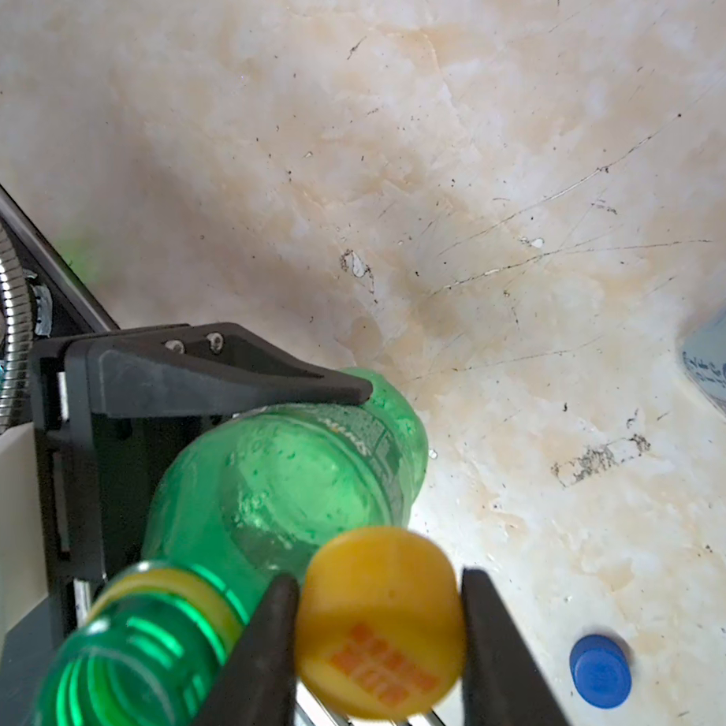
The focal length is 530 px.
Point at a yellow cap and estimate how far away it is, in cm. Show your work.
Location: (381, 634)
Opposite edges: (297, 624), (465, 624)
Apparent size = 465 - 297 = 168 px
True size: about 2.6 cm
Depth = focal length * true size / apparent size = 530 * 2.6 / 168 = 8.2 cm
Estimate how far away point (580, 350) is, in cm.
32.5
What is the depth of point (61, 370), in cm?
16.7
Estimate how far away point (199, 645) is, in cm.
8.9
